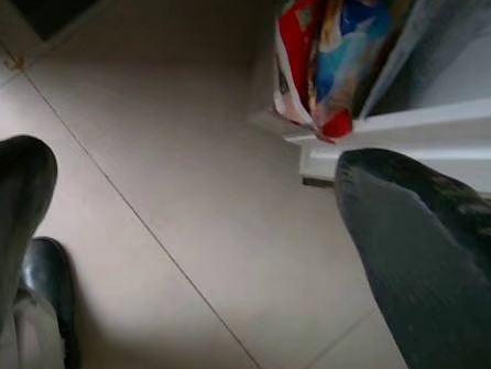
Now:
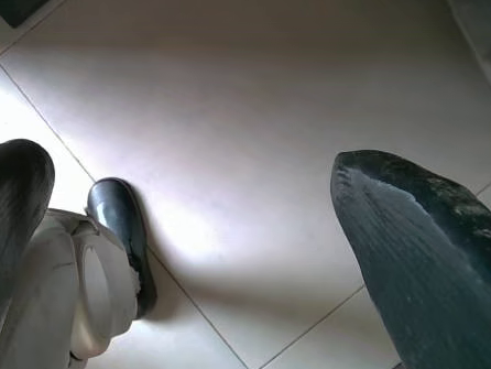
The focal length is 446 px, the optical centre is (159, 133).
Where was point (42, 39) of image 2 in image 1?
[72, 52]
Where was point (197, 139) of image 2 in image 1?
[227, 156]
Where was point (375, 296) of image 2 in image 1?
on the gripper
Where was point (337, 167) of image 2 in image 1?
on the gripper
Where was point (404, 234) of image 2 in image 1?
on the gripper
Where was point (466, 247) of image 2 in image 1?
on the gripper
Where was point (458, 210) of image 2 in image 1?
on the gripper
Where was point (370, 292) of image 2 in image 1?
on the gripper
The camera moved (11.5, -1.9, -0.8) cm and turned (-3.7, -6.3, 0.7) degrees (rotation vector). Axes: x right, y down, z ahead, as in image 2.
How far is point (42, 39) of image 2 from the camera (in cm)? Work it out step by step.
Same point in image 1: (72, 52)
Lens distortion: small
Without the rotation = (72, 52) rotated by (3.7, 6.3, -0.7) degrees = (120, 24)
Disparity in x = 120 - 42 = 78 px
Pixels from centre = 120 - 159 = -39 px
Depth = (focal length × move right - pixels from centre × move ahead) / disparity = (446 × 11.5 - (-39) × (-0.8)) / 78 = (5129 - 31.2) / 78 = 5097.8 / 78 = 65.4 cm
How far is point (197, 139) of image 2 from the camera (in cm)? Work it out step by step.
Same point in image 1: (227, 156)
Lens distortion: small
Without the rotation = (227, 156) rotated by (3.7, 6.3, -0.7) degrees = (278, 126)
Disparity in x = 278 - 197 = 81 px
Pixels from centre = 278 - 159 = 119 px
Depth = (focal length × move right - pixels from centre × move ahead) / disparity = (446 × 11.5 - 119 × (-0.8)) / 81 = (5129 - (-95.2)) / 81 = 5224.2 / 81 = 64.5 cm
